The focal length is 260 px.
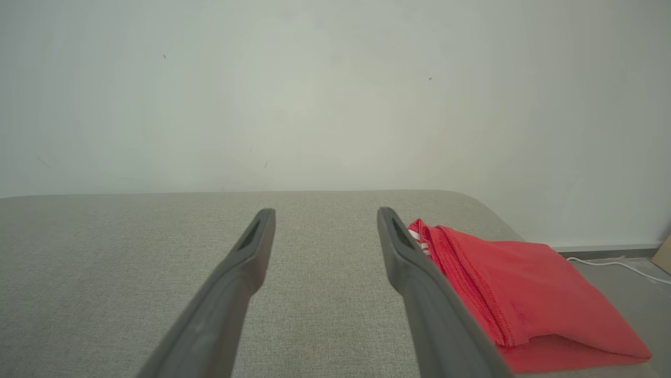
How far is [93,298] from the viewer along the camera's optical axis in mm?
255

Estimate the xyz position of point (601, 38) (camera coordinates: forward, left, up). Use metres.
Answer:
(0.511, -0.570, 0.317)

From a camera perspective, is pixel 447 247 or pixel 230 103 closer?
pixel 447 247

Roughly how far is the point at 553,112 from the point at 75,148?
3.710 ft

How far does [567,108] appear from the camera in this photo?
0.577 m

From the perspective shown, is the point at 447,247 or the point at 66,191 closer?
the point at 447,247

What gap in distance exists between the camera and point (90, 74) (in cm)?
52.1

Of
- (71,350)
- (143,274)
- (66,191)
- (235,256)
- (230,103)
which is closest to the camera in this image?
(235,256)

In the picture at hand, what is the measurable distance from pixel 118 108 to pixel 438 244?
2.278ft

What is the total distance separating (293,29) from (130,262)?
480 millimetres

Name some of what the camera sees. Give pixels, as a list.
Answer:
- white cable [613,263]

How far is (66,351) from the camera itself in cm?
20.9

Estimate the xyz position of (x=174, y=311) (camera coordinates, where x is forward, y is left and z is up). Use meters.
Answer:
(0.248, 0.157, -0.122)

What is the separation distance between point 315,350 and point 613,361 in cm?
26.6

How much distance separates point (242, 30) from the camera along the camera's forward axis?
0.501m

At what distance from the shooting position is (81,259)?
30.2 centimetres

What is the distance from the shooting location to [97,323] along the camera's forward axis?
233mm

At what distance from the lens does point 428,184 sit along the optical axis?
2.161ft
